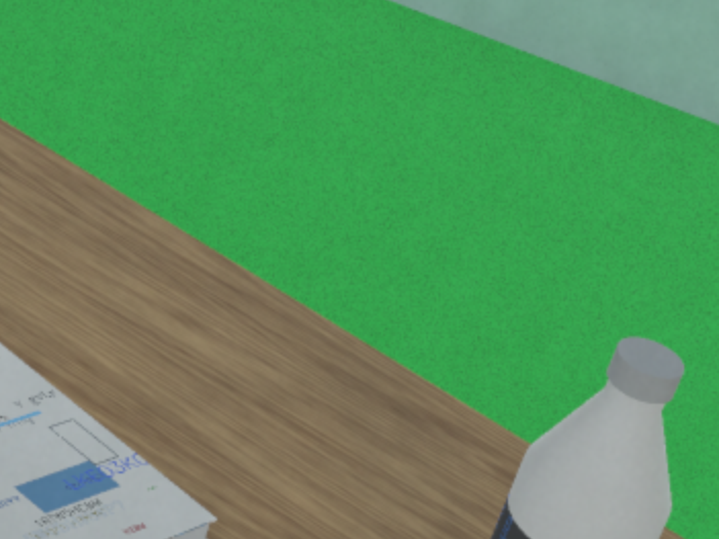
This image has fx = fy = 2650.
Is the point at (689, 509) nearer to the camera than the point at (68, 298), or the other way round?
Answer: point at (68, 298)
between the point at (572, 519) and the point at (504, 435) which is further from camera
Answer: point at (504, 435)
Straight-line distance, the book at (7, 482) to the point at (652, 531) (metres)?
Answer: 0.31
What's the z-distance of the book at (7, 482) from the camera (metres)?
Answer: 1.24
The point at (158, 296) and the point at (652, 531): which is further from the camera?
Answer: point at (158, 296)
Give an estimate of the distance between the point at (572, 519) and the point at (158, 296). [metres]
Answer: 0.41
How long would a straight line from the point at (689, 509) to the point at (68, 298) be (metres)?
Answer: 1.54
